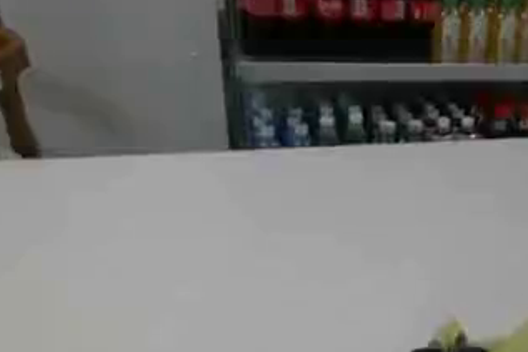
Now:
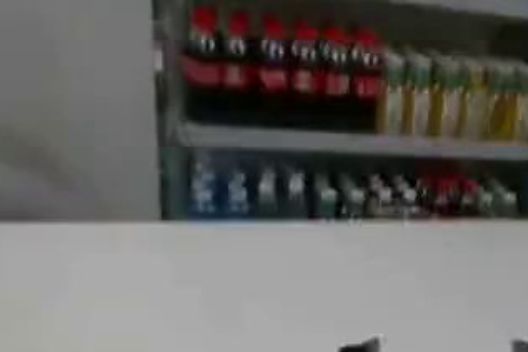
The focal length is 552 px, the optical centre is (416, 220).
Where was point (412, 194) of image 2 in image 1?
[469, 121]
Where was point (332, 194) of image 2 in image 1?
[390, 125]
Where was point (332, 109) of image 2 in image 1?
[389, 36]
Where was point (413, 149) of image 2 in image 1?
[471, 74]
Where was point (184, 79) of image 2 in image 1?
[240, 12]
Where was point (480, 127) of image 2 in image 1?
out of view
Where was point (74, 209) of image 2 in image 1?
[130, 155]
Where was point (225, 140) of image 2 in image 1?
[286, 75]
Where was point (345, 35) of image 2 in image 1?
out of view
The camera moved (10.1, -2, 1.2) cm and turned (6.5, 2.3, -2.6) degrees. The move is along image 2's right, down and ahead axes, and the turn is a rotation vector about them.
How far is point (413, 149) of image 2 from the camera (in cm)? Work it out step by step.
Same point in image 1: (471, 74)
Lens distortion: small
With the camera's turn undone = (471, 74) rotated by (-6.5, -2.3, 2.6) degrees = (453, 142)
Disparity in x = 453 - 413 = 40 px
Pixels from centre = 453 - 416 = 37 px
Depth = (focal length * move right - pixels from centre * move ahead) / disparity = (552 * 10.1 - 37 * 1.2) / 40 = (5575.2 - 44.4) / 40 = 5530.8 / 40 = 138.3 cm
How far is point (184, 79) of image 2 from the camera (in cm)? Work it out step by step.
Same point in image 1: (240, 12)
Lens distortion: small
With the camera's turn undone = (240, 12) rotated by (-6.5, -2.3, 2.6) degrees = (230, 71)
Disparity in x = 230 - 184 = 46 px
Pixels from centre = 230 - 416 = -186 px
Depth = (focal length * move right - pixels from centre * move ahead) / disparity = (552 * 10.1 - (-186) * 1.2) / 46 = (5575.2 - (-223.2)) / 46 = 5798.4 / 46 = 126.1 cm
